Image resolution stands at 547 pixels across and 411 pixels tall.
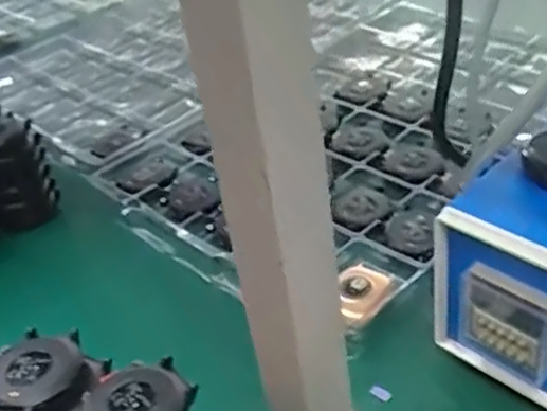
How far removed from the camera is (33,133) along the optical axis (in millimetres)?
585

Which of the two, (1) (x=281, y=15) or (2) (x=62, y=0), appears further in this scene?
(2) (x=62, y=0)

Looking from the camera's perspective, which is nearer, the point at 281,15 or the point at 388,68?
the point at 281,15

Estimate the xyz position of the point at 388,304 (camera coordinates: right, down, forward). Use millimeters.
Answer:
(73, 63, 454)

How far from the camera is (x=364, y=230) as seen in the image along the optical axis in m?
0.516

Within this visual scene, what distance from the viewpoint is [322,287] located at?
0.301m

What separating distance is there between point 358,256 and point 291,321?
0.707 feet

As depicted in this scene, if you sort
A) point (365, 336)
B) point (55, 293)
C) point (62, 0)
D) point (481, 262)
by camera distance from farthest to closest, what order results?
point (62, 0) → point (55, 293) → point (365, 336) → point (481, 262)

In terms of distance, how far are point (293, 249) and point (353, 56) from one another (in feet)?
1.725

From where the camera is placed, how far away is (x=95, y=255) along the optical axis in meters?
0.615

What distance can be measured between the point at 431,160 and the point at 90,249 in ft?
0.949

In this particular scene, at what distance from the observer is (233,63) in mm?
225

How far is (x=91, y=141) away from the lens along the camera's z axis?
2.287 feet

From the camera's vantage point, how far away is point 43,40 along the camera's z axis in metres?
0.940

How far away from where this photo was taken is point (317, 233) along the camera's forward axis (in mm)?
284

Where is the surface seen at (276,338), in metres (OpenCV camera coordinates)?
(0.001, 0.056, 0.305)

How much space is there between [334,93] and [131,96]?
0.756ft

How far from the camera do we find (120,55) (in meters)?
0.870

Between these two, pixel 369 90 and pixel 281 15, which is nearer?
pixel 281 15

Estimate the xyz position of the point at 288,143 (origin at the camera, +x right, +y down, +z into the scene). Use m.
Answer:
(0.005, -0.021, 0.248)

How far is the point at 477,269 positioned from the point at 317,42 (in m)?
0.446

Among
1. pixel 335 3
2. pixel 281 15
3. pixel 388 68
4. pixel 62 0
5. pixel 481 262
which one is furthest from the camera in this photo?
pixel 62 0

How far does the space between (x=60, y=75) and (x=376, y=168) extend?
1.387 feet
